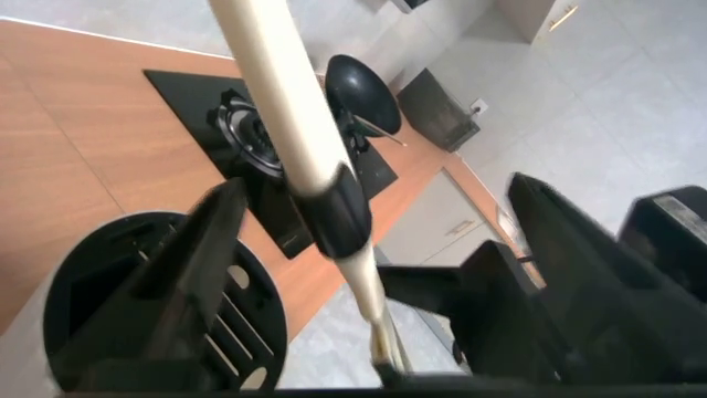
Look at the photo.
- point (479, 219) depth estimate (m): 2.01
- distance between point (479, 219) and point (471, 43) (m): 1.02
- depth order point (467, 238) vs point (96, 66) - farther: point (467, 238)
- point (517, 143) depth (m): 2.08
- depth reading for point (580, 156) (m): 1.97
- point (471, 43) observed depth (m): 2.07
